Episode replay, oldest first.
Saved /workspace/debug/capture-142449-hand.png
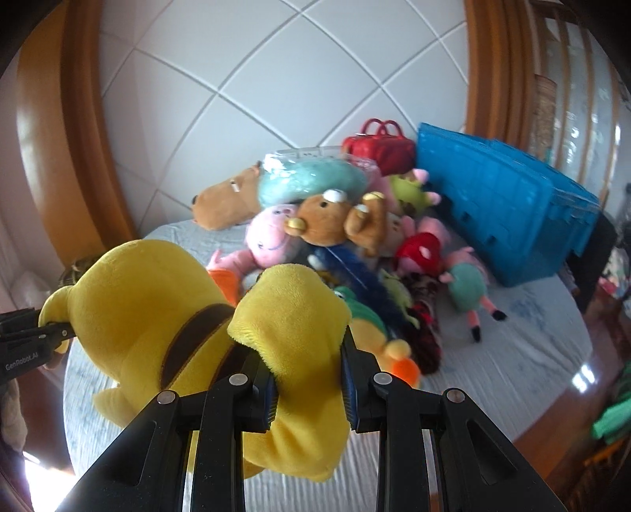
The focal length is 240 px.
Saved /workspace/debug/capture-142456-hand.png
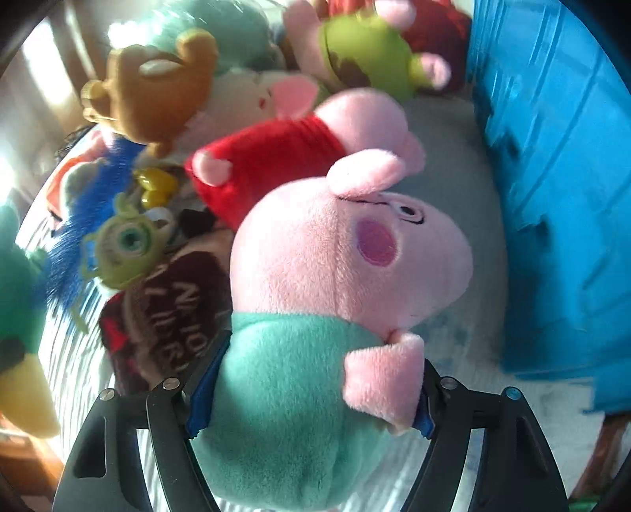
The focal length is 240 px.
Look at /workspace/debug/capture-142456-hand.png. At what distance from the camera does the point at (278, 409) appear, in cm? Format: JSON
{"value_cm": 6.7}
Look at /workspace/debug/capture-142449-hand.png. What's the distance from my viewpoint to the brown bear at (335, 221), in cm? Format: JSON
{"value_cm": 42.7}
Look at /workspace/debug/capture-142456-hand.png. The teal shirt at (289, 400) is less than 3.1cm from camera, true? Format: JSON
{"value": false}
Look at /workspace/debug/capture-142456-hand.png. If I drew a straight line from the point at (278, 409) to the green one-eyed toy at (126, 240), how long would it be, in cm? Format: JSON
{"value_cm": 18.0}
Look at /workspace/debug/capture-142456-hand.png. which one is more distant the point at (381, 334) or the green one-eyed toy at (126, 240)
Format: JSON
{"value": "green one-eyed toy at (126, 240)"}
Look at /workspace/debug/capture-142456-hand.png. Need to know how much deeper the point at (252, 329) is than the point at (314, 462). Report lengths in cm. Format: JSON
{"value_cm": 2.3}
